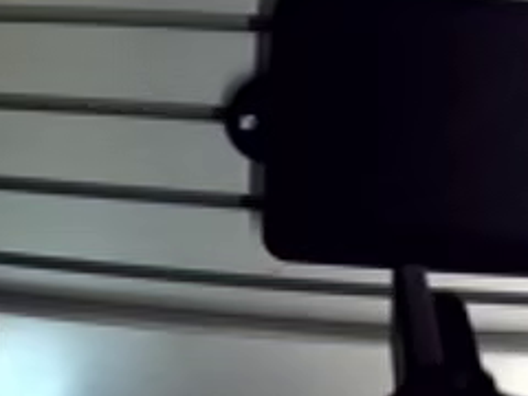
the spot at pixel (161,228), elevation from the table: 0.0 cm
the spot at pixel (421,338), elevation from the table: 30.7 cm
